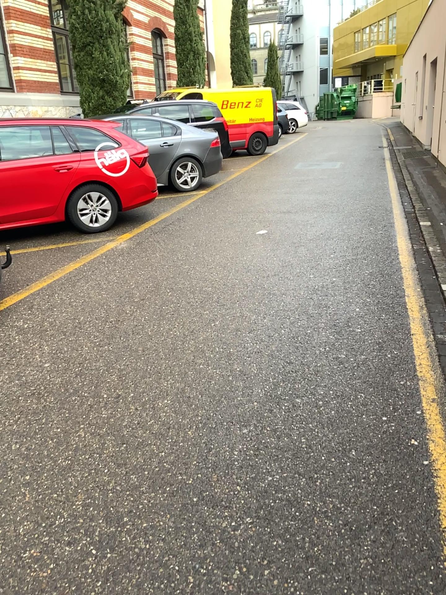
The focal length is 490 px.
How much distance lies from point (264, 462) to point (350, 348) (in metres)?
1.23

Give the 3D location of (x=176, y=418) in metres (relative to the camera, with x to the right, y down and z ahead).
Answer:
(-0.24, 0.66, 2.56)

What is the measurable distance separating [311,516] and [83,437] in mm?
1160

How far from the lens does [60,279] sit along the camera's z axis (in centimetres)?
476

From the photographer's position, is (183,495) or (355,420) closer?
(183,495)

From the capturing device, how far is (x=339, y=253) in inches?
197

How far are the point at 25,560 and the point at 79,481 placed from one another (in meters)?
0.40

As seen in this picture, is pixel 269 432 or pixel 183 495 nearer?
pixel 183 495

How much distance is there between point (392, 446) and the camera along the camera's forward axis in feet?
7.50

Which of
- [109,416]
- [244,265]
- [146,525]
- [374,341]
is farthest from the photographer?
[244,265]

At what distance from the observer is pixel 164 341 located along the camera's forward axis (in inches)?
134

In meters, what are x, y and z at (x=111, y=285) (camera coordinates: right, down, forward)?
(-1.01, -0.05, 4.53)

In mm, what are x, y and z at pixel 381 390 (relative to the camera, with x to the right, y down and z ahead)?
(877, 549, 2725)

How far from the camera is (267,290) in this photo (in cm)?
424

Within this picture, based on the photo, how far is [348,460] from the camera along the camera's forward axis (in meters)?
2.21

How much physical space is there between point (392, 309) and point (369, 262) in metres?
1.03

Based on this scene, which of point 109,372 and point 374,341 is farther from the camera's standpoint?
point 374,341

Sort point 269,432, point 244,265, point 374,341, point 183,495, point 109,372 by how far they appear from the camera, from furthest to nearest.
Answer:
point 244,265, point 374,341, point 109,372, point 269,432, point 183,495

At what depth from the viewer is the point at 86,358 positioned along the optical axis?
127 inches

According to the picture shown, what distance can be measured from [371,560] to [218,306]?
2.44m

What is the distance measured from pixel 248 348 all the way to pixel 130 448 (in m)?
1.17

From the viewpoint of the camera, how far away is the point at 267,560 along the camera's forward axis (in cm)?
175

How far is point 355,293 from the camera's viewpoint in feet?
13.3
